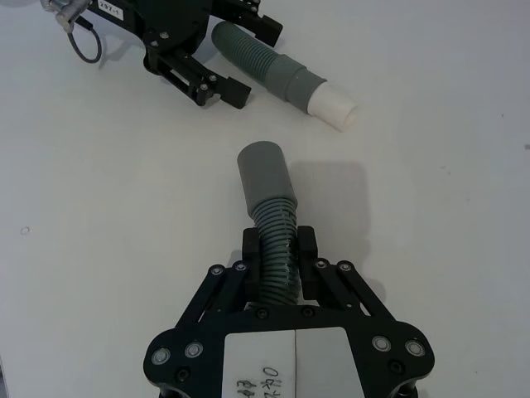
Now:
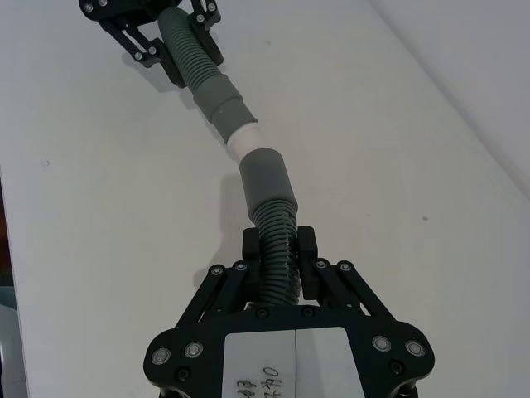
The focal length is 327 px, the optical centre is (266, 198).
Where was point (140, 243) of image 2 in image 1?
[144, 296]
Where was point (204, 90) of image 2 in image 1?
moved
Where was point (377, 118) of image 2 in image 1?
[399, 44]
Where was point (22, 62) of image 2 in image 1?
out of view
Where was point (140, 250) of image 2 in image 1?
[146, 305]
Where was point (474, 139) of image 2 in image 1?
out of view
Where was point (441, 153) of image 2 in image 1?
[505, 55]
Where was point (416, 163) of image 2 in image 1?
[472, 80]
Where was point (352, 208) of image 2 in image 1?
[403, 166]
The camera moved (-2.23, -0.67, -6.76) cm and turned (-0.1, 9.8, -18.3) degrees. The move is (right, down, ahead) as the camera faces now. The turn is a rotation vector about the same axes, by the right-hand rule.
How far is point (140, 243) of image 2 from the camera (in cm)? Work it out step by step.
Same point in image 1: (144, 296)
Lens distortion: small
Without the rotation = (144, 296) rotated by (0.1, -9.8, 18.3) degrees = (48, 248)
Shift in x = 48 − 140 = -92 px
Pixels from centre = 48 − 266 = -218 px
Depth = (focal length × move right − pixels from centre × move ahead) ÷ shift = (327 × (-2.23) − (-218) × (-6.76)) ÷ (-92) = (-729.21 − 1473.68) ÷ (-92) = -2202.89 ÷ (-92) = 23.9 cm
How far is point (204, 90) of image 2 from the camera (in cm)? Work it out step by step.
Same point in image 1: it moved, so can't triangulate
Depth by eye ≈ 19.6 cm
